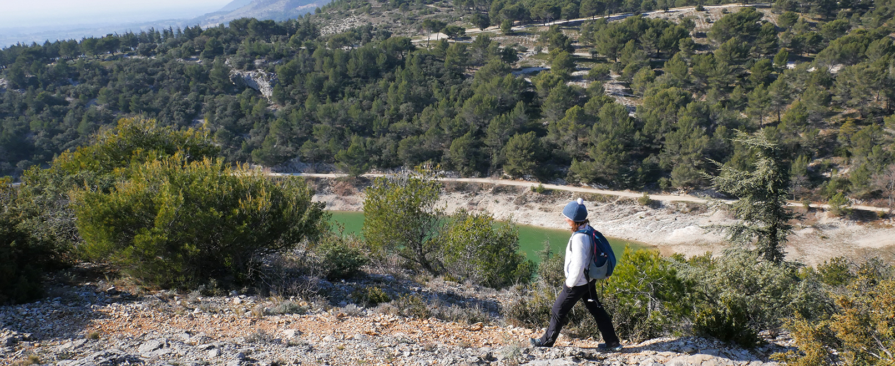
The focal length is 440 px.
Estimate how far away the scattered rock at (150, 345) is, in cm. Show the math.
Opposite edges: (138, 348), (165, 342)
Actual size ≈ 37.9 cm
Apparent size = sqrt((165 - 138)^2 + (348 - 342)^2) = 28 px
Depth = focal length * actual size / apparent size = 440 * 37.9 / 28 = 595.6 cm
